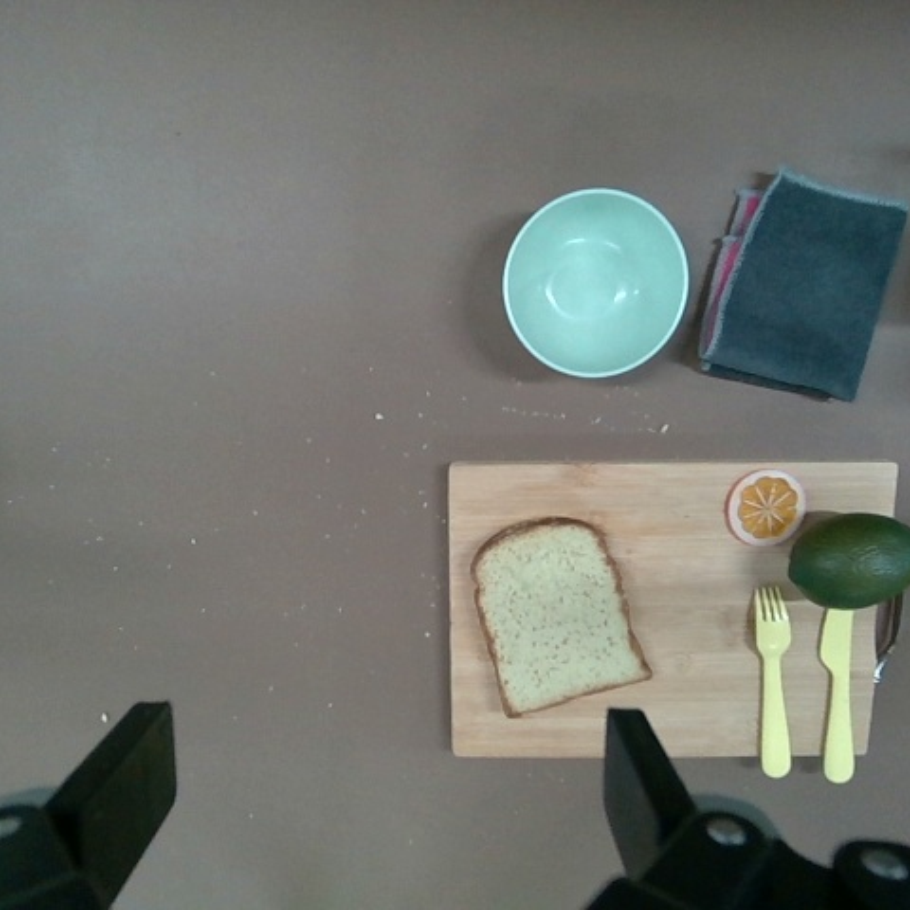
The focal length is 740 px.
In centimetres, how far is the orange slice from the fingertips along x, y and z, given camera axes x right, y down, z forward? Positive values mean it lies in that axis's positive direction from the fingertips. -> (24.6, -2.7, 37.0)
